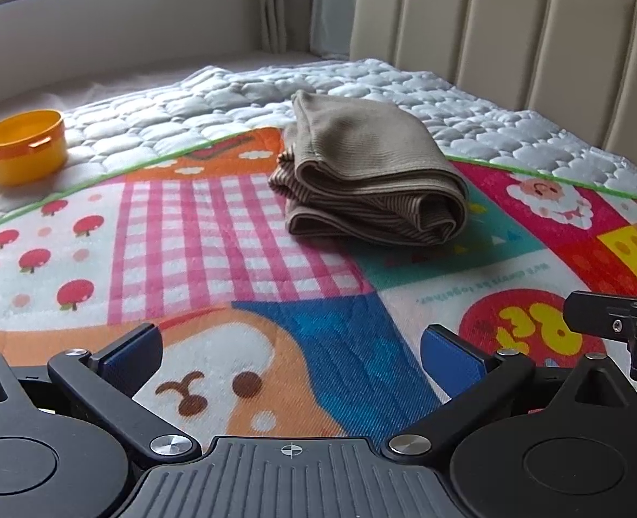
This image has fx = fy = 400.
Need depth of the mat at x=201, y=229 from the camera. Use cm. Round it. roughly 33 cm
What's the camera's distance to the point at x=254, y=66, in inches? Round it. roughly 54 in
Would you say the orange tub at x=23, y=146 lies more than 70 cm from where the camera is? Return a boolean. false
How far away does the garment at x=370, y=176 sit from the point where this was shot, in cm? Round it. roughly 32 cm
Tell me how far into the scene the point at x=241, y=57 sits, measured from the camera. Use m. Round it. roughly 1.49 m
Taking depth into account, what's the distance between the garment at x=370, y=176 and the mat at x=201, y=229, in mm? roughly 146 mm
